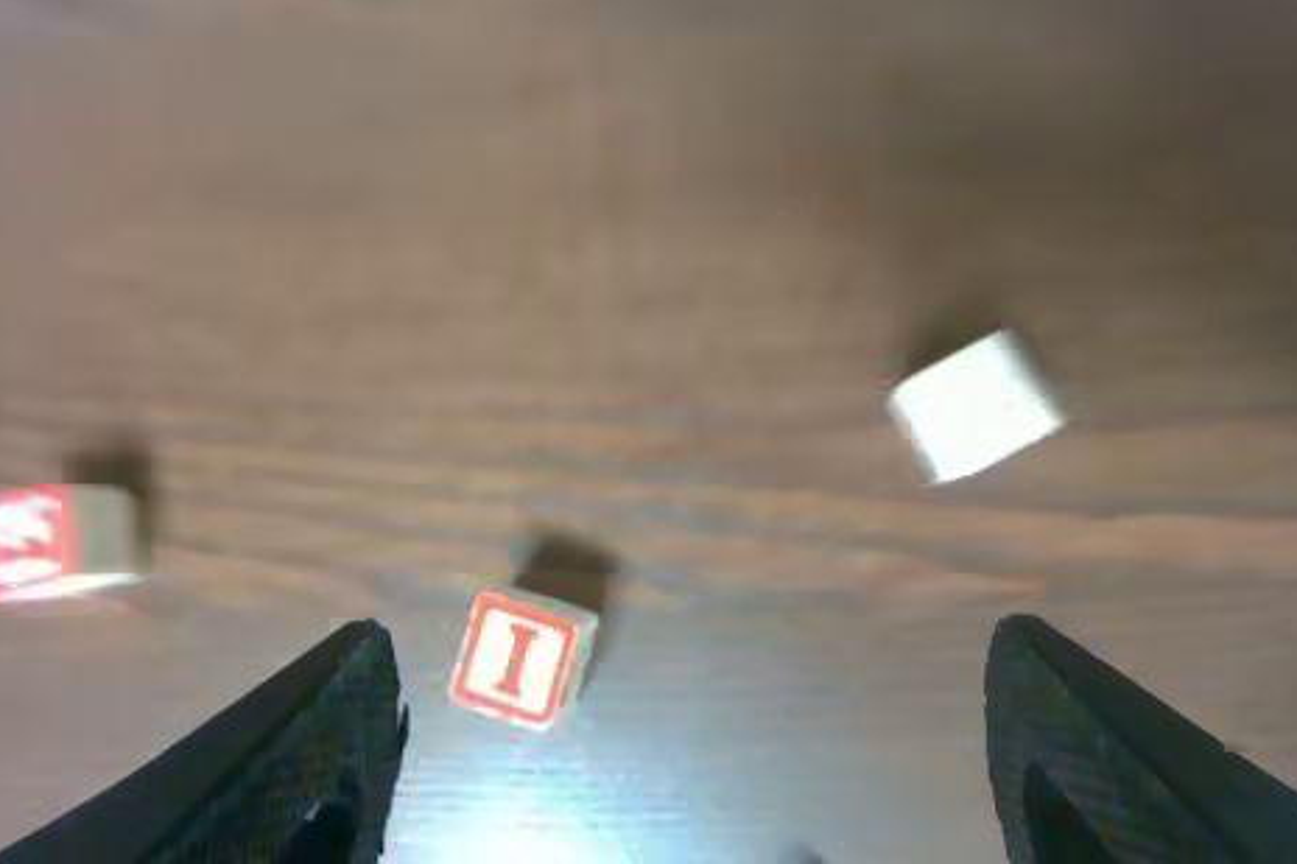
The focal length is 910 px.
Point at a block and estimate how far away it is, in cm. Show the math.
Pixel: (51, 532)
Edges: (48, 484), (57, 595)
Size in pixels = sqrt((57 - 48)^2 + (595 - 484)^2) = 111 px
True size ≈ 3.4 cm
Depth = focal length * true size / size in pixels = 910 * 3.4 / 111 = 27.9 cm
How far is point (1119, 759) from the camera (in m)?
0.064
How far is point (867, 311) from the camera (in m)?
0.284
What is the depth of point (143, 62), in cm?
33.6
